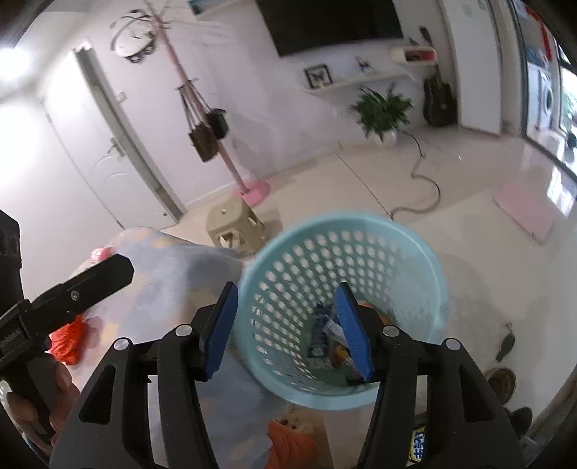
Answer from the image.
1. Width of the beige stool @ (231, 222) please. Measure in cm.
Maybe 28.6 cm.
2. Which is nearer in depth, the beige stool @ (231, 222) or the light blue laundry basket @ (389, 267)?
It's the light blue laundry basket.
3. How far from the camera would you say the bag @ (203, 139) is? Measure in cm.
I'd estimate 126.1 cm.
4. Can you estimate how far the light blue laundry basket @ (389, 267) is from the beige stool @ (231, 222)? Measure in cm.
That's roughly 91.4 cm.
